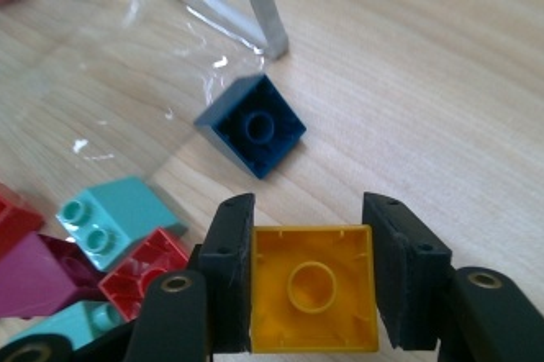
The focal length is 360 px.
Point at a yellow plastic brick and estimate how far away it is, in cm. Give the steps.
Pixel: (313, 280)
Endpoints: (314, 228), (314, 351)
Apparent span = 351 - 228 = 123 px
Real span ~ 2.9 cm
Depth = focal length * real span / apparent span = 360 * 2.9 / 123 = 8.5 cm
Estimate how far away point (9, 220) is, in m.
0.151
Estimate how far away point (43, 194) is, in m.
0.174
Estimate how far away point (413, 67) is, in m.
0.171
